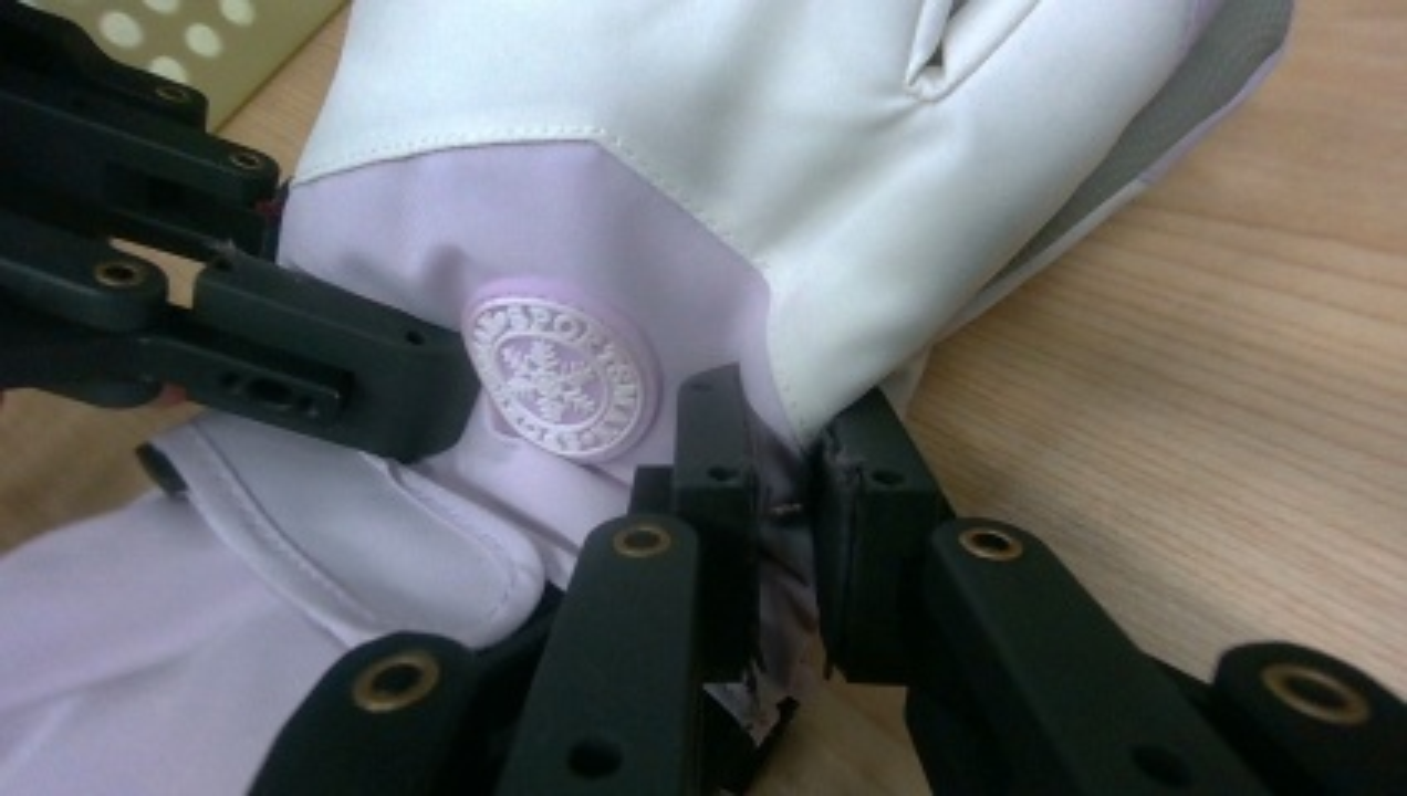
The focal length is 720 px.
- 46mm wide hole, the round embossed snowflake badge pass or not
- yes
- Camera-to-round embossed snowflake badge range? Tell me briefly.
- I'd say 93mm.
